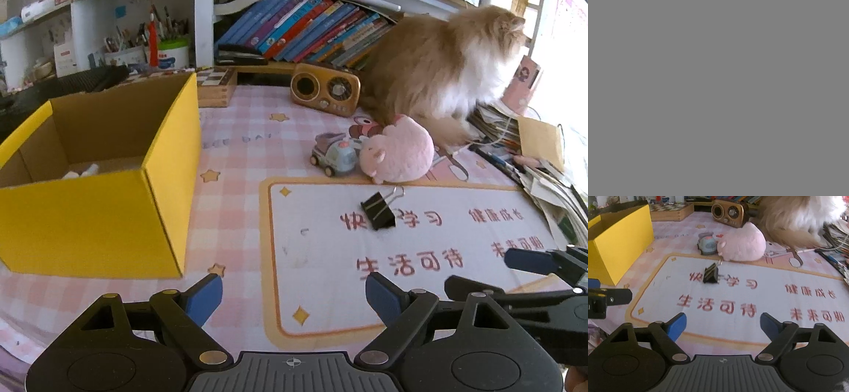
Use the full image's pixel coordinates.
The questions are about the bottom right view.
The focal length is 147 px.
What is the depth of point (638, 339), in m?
0.075
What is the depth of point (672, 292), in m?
0.257
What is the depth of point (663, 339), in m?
0.069
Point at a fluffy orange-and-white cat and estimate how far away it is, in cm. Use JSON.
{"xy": [806, 203], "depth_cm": 35.3}
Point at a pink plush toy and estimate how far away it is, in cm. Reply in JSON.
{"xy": [743, 246], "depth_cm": 29.2}
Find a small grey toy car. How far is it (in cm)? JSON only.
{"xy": [706, 245], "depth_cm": 32.8}
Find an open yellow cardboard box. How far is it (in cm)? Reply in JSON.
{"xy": [610, 248], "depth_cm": 23.0}
